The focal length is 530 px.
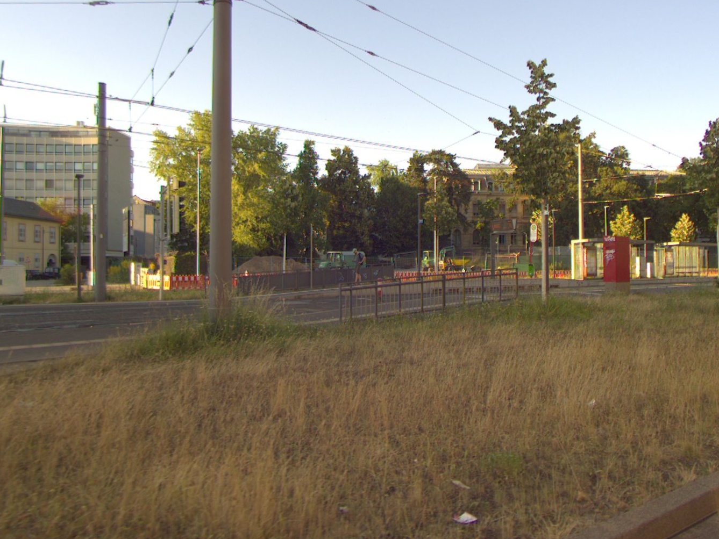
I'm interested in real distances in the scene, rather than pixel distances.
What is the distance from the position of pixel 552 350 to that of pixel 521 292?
719 cm

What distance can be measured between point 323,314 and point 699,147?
15.2 meters

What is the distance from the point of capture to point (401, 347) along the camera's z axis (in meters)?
8.78

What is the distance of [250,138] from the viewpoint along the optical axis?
68170 mm

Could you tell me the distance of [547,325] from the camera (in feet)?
35.9

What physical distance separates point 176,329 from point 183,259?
116 feet

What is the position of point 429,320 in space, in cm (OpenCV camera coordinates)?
(143, 100, 1085)

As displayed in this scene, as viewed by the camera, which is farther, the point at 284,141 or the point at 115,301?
the point at 284,141

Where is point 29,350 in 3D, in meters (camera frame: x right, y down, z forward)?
(-5.09, 1.20, 8.16)

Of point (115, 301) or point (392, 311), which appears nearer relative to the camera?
point (392, 311)

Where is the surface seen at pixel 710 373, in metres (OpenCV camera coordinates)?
(4.09, 1.17, 6.25)

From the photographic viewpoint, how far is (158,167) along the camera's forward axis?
66.5 metres

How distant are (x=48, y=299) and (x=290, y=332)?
44.9 feet

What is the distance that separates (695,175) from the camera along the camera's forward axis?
1912 centimetres

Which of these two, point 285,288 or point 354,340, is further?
point 285,288

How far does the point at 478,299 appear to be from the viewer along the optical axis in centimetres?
1292

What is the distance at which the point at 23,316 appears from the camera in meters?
13.0

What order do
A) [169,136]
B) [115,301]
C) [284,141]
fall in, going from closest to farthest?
[115,301]
[169,136]
[284,141]

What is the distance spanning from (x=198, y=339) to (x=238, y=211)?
57.1 metres

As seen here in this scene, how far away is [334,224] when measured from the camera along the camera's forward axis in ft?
255

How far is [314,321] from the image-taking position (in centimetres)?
1100

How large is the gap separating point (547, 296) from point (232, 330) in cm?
821

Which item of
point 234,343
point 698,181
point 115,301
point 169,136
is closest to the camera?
point 234,343
